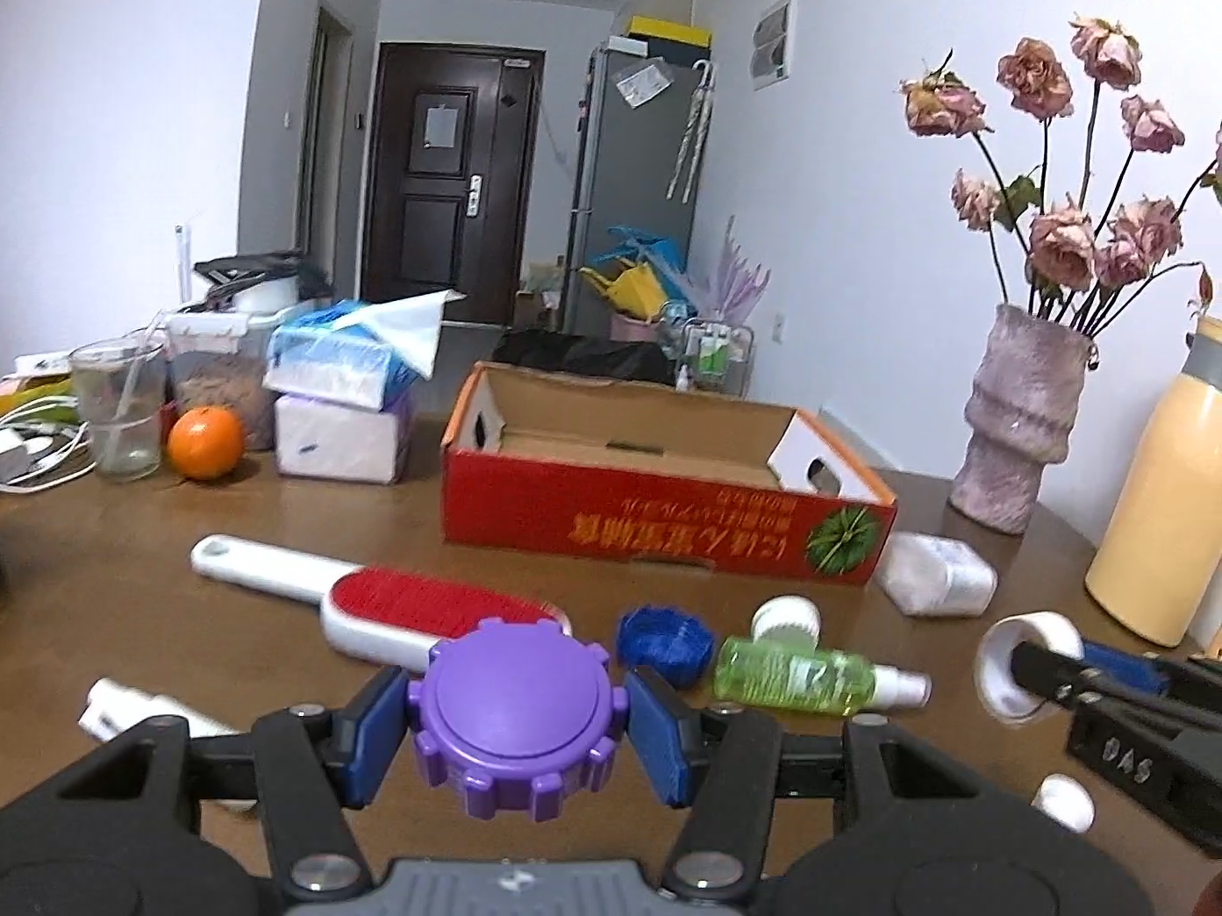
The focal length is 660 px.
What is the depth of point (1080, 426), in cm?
69.0
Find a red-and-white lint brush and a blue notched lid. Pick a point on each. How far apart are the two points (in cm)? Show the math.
Red-and-white lint brush: pixel (427, 607), depth ≈ 33.0 cm
Blue notched lid: pixel (666, 642), depth ≈ 34.1 cm
Offset across the image ≈ 12.7 cm
Depth offset = 34.1 - 33.0 = 1.1 cm
Distance = √(offset across the image² + depth offset²) = √(12.7² + 1.1²) = 12.7 cm
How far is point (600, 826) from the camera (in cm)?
25.1
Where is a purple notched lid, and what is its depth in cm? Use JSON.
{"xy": [515, 714], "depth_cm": 13.1}
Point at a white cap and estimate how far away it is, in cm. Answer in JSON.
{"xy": [787, 620], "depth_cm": 34.2}
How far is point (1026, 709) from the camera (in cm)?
19.7
